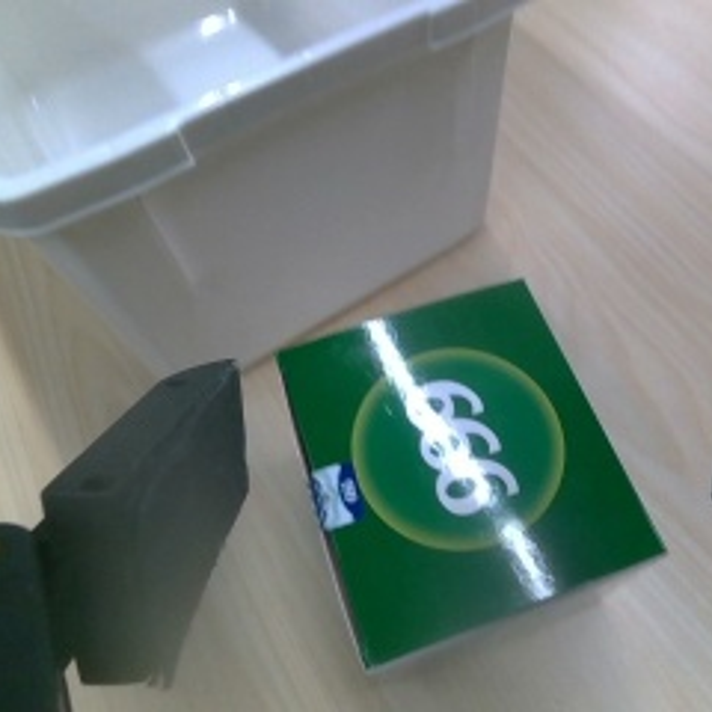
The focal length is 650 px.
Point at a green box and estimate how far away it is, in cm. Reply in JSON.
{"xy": [479, 508], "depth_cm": 15.6}
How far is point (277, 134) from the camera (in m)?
0.17
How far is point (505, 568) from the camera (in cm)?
14.9
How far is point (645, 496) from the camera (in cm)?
23.5
